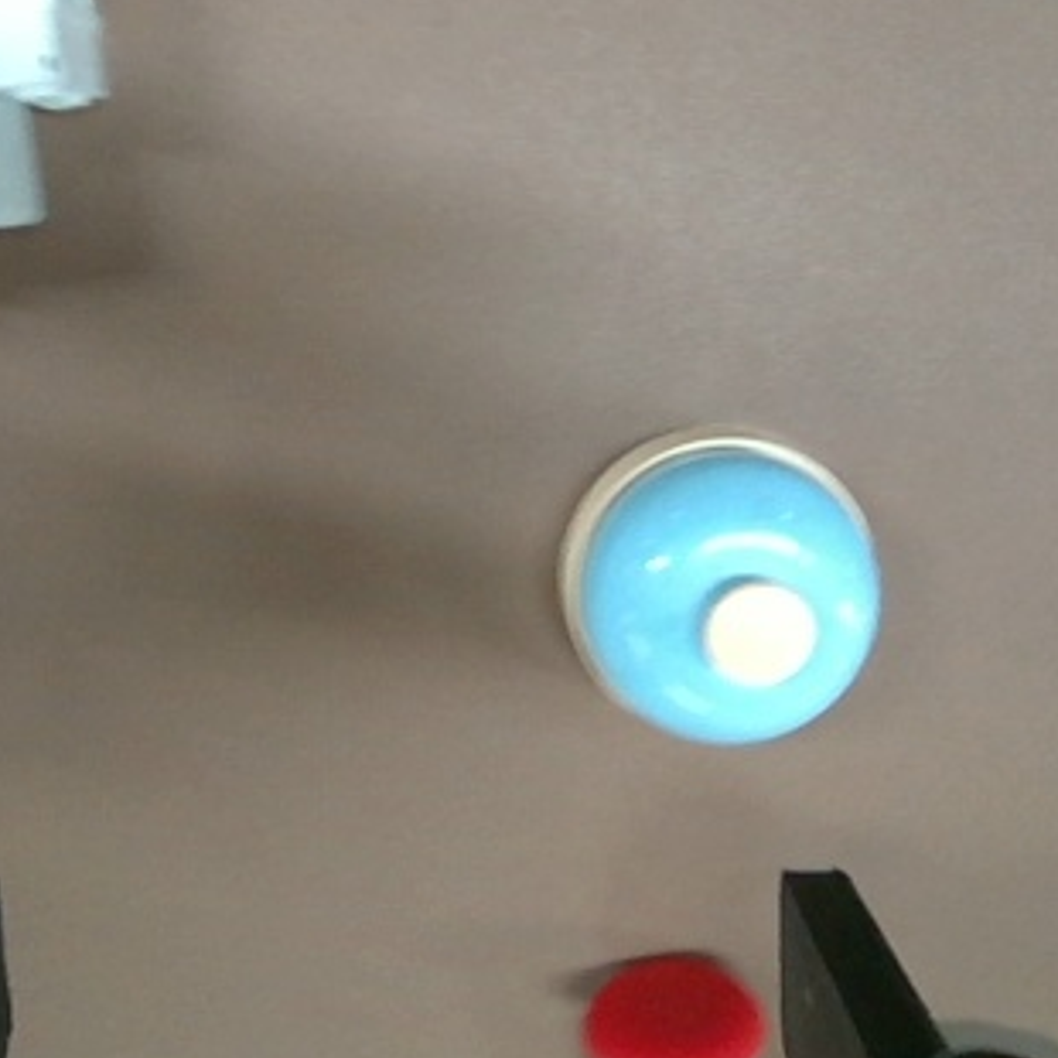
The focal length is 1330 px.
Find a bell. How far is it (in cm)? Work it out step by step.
Pixel: (718, 588)
Edge pixels: (564, 593), (878, 593)
Size in pixels = 878 - 564 = 314 px
Physical size ≈ 6.1 cm
Depth = focal length × physical size / size in pixels = 1330 × 6.1 / 314 = 25.8 cm
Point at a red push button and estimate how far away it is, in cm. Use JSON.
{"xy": [680, 1028], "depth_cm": 27.3}
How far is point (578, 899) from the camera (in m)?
0.292
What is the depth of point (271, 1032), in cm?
29.4
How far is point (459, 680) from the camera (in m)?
0.283
